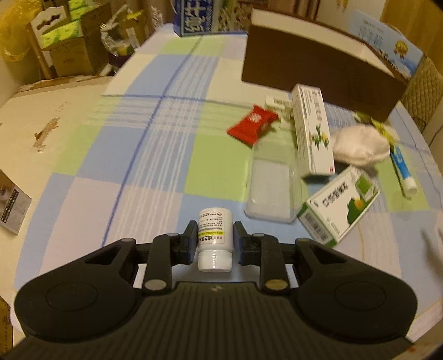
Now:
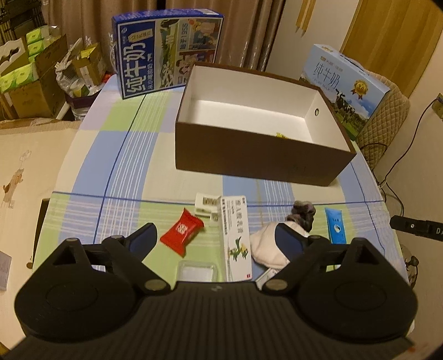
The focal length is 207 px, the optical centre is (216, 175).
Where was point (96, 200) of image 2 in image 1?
[153, 99]
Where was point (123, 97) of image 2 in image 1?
[180, 35]
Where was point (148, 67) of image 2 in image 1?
[207, 9]
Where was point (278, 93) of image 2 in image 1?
[330, 42]
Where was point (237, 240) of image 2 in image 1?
[317, 127]
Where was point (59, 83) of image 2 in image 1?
[104, 42]
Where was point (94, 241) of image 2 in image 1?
[145, 132]
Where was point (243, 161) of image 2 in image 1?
[309, 75]
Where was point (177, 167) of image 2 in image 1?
[243, 80]
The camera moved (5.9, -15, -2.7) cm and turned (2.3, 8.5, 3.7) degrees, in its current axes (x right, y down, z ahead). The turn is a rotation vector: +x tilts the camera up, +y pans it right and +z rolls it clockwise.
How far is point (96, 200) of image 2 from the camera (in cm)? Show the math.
Same point in image 1: (153, 99)
Lens distortion: too large to triangulate
Depth by eye ≈ 32.6 cm
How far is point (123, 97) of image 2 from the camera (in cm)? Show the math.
Same point in image 1: (180, 35)
Lens distortion: too large to triangulate
Depth by eye ≈ 49.2 cm
